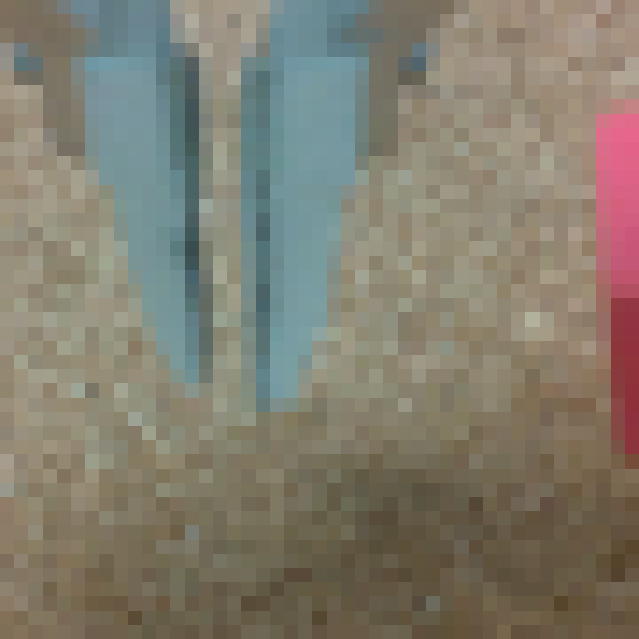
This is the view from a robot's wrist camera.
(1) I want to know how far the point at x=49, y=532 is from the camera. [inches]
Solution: 8.9
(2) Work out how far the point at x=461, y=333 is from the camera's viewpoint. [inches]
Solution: 9.2
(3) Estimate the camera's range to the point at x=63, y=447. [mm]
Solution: 235
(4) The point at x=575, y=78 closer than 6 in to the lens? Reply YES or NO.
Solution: NO.
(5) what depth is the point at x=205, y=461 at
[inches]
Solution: 9.0
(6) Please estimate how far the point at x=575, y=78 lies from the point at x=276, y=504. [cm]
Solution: 10.0
